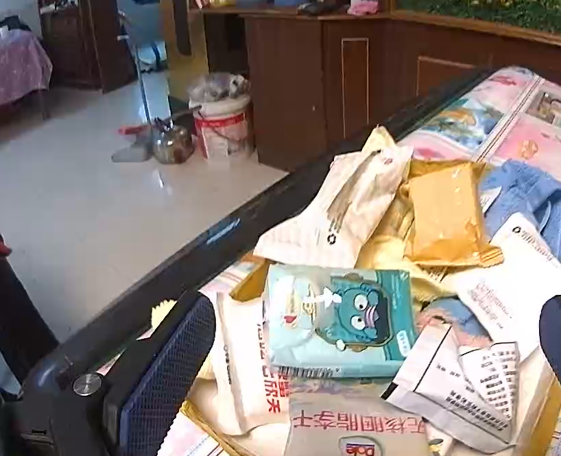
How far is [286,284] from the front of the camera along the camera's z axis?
204 mm

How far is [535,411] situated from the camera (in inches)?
7.61

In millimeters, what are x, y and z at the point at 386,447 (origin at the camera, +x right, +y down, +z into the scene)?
(40, 96, 161)

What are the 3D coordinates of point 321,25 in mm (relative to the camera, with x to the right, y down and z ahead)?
(128, -738, 1418)

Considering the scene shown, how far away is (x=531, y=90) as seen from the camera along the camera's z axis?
56.1 cm

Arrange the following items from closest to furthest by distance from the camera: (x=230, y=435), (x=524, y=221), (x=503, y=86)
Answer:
(x=230, y=435)
(x=524, y=221)
(x=503, y=86)

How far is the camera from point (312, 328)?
0.634 feet

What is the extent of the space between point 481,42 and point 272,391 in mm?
1374

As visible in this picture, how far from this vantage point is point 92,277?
1.515m

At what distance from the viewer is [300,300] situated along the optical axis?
20.0 centimetres

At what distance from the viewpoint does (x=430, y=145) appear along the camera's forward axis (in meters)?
0.449

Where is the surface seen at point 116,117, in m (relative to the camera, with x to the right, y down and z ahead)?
(-1.211, -0.748, 2.828)

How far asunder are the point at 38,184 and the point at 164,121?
85.9 cm

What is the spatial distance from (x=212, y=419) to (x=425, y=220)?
17.8 cm

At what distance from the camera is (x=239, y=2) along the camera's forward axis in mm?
1689

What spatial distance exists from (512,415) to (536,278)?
0.291 feet

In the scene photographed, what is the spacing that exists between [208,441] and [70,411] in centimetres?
17.3

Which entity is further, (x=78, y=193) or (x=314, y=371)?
(x=78, y=193)

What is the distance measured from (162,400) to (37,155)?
297.8 cm

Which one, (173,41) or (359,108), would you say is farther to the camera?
(173,41)

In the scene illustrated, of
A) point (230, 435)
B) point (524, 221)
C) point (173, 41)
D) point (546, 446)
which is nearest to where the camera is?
point (546, 446)

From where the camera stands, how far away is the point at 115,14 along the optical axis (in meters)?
3.173

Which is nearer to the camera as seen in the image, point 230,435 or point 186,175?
point 230,435
